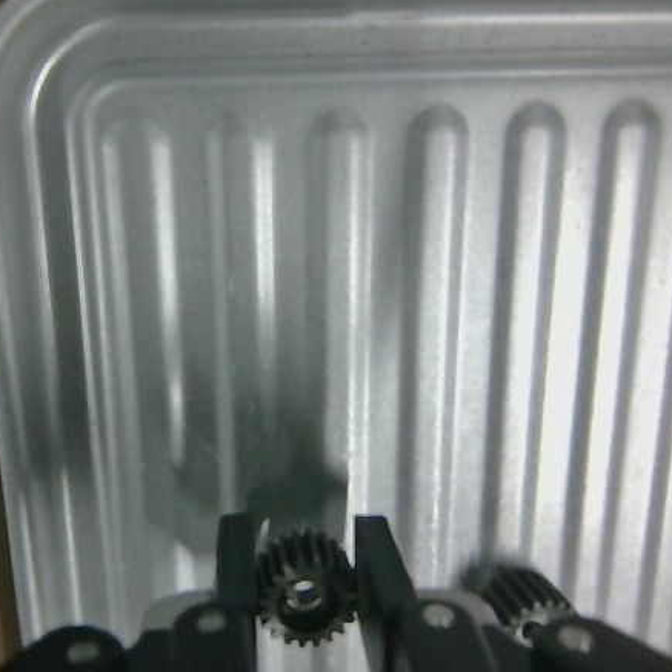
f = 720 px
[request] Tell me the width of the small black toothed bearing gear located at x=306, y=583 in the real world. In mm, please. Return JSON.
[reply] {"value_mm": 18}
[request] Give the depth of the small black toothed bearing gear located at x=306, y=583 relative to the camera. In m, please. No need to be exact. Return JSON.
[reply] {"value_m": 0.14}
